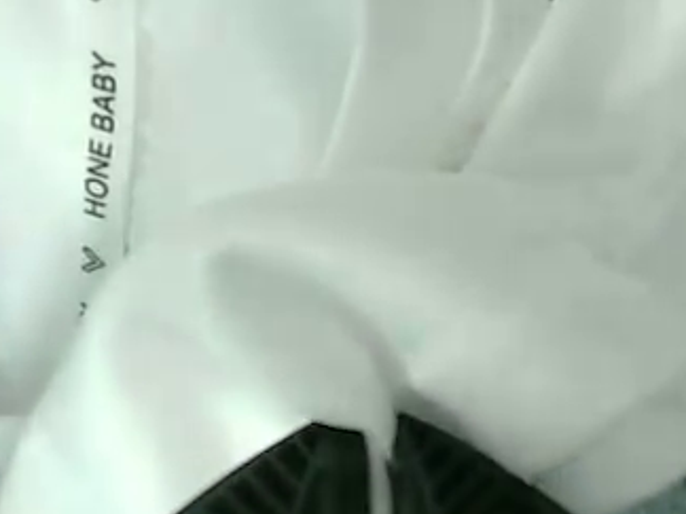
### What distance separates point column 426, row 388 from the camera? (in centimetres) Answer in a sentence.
That's 13.6 centimeters.

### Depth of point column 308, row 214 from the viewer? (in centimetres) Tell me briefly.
13.2 centimeters from the camera.

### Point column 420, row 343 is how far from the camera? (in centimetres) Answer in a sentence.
It's roughly 13.4 centimeters from the lens.

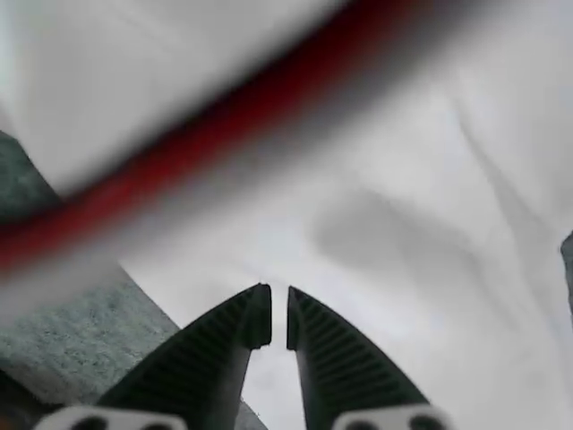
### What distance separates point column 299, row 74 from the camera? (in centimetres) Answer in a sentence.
That's 13.4 centimeters.

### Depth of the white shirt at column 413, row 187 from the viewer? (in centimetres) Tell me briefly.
14.8 centimeters from the camera.

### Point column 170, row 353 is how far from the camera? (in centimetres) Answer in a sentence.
It's roughly 9.2 centimeters from the lens.

